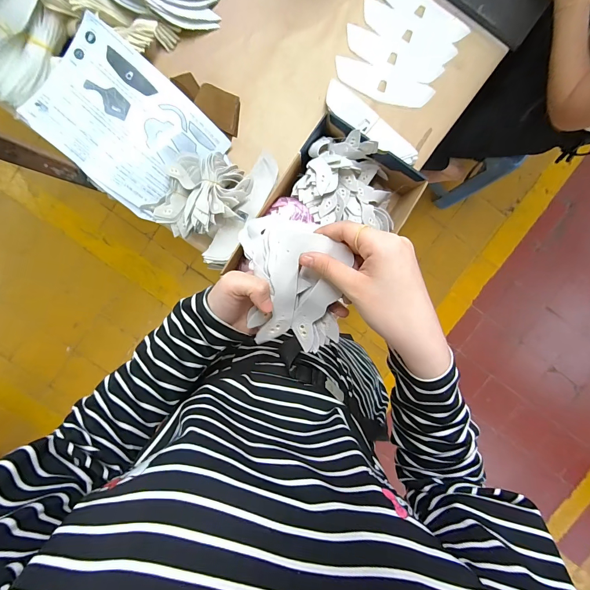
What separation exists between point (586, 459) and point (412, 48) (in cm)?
190.2

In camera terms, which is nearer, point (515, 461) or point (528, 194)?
point (528, 194)

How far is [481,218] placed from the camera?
132.8 centimetres

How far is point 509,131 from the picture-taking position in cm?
77.6

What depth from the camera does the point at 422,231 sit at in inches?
56.75

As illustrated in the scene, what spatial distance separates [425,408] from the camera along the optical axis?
0.940 feet

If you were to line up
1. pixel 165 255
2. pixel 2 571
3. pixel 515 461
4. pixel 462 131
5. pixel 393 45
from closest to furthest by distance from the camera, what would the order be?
pixel 2 571, pixel 393 45, pixel 462 131, pixel 165 255, pixel 515 461

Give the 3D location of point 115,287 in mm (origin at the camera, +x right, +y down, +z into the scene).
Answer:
(-750, -35, 1356)

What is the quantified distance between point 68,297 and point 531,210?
1987 mm

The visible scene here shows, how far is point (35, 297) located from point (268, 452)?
4.913 ft

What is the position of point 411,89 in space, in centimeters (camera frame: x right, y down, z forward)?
(22.7, -40.1, 61.9)

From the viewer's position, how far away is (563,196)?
1.369m

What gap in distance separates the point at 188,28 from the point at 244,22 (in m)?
0.104

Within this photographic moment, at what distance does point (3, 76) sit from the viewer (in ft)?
1.744

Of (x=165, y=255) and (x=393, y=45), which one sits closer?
(x=393, y=45)

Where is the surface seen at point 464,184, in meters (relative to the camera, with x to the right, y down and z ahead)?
(0.598, -0.391, 1.134)

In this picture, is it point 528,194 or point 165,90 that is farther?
point 528,194

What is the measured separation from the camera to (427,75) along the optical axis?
24.19 inches

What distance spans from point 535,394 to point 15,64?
198.7 centimetres

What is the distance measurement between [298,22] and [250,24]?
91 mm

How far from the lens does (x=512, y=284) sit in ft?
4.739

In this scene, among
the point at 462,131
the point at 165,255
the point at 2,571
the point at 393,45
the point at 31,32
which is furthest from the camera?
the point at 165,255

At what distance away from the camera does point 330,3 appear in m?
0.594
